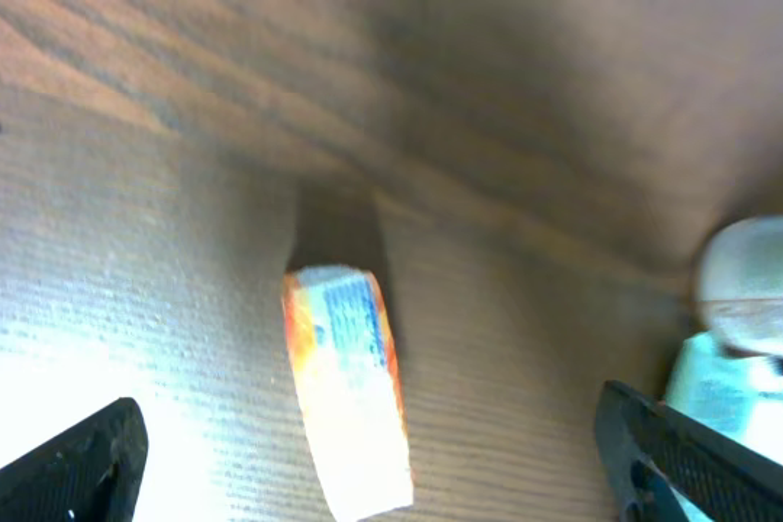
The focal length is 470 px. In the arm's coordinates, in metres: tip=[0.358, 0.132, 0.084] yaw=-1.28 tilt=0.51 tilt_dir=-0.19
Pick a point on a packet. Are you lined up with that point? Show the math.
Packet: at (340, 338)
Spot straight below the gripper: (323, 383)
Error right in the picture ≈ 0.004 m
Error up in the picture ≈ 0.012 m
Picture right, in the arm's axes = (cos(yaw), sin(yaw)) = (cos(-1.28), sin(-1.28)) = (0.287, -0.958)
Picture up, in the arm's axes = (-sin(yaw), cos(yaw)) = (0.958, 0.287)
Move = error right × picture right + error up × picture up = 0.004 × (0.287, -0.958) + 0.012 × (0.958, 0.287) = (0.013, 0.000) m
New position = tip + move = (0.358, 0.132) + (0.013, 0.000) = (0.371, 0.132) m
Length of the move = √(0.013² + 0.000²) = 0.013 m
Lined up (within 0.02 m)? 0.013 < 0.02, so yes
